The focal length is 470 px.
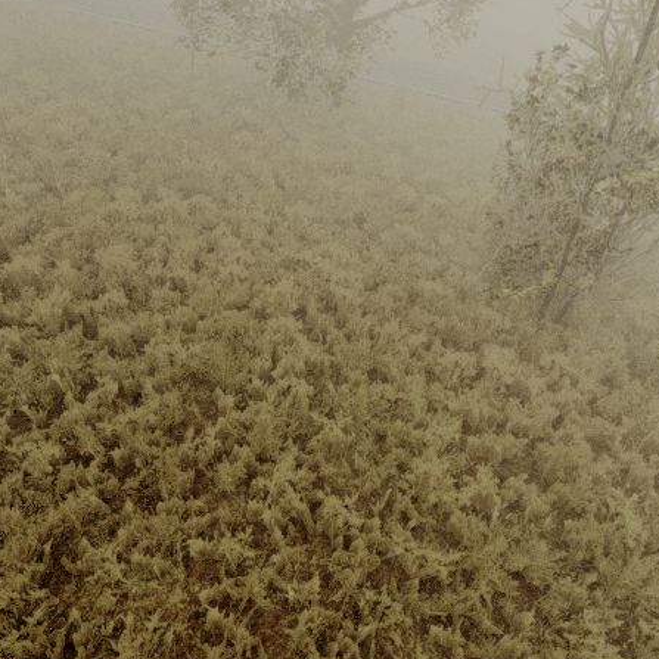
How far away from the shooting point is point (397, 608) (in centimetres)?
424

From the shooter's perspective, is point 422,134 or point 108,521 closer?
point 108,521

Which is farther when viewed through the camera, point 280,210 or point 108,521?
point 280,210

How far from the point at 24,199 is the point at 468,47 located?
34838 mm

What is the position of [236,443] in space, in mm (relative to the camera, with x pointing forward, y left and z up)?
(5680, 1066, -1303)

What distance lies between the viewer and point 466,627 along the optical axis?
15.3ft

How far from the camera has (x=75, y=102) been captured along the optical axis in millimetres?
11858

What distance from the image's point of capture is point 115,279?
23.8 feet

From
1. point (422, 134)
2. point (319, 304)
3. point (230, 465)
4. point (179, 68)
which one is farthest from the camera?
point (179, 68)

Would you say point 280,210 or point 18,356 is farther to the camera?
point 280,210

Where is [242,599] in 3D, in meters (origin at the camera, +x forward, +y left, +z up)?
(4.61, 0.79, -2.48)

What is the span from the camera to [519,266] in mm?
7665

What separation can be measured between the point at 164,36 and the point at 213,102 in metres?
10.5

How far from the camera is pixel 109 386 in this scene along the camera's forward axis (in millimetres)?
5800

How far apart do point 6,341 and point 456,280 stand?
699 centimetres

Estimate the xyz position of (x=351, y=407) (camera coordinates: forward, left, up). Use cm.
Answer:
(600, -30, -96)

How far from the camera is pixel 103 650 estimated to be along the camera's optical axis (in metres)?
4.20

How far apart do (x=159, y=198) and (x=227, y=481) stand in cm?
674

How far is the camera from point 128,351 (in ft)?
21.9

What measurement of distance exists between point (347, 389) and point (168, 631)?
115 inches

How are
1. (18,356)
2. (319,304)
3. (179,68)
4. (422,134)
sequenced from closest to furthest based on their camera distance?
(18,356) < (319,304) < (422,134) < (179,68)

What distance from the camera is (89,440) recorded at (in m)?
5.39

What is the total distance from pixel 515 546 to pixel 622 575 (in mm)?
1147
